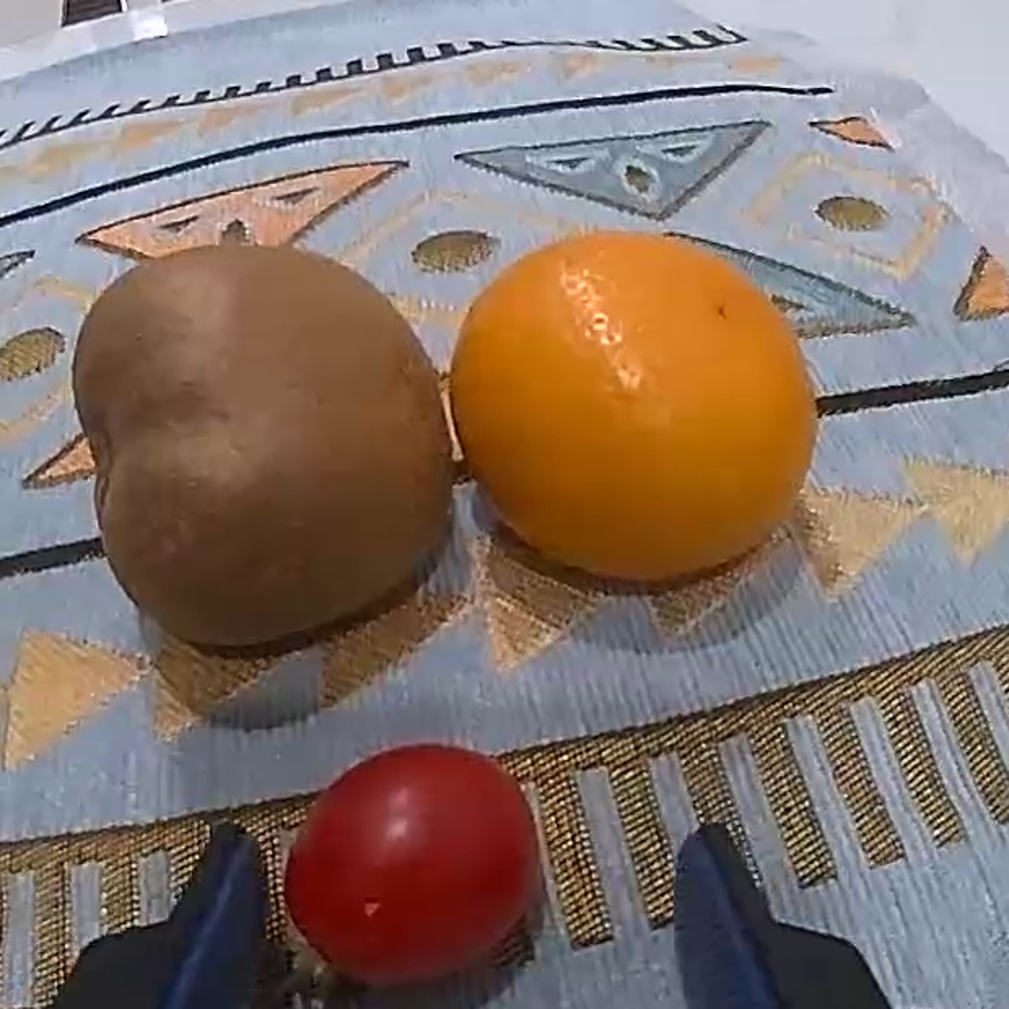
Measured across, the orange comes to 5 cm.
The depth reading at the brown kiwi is 13 cm.
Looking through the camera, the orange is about 13 cm away.
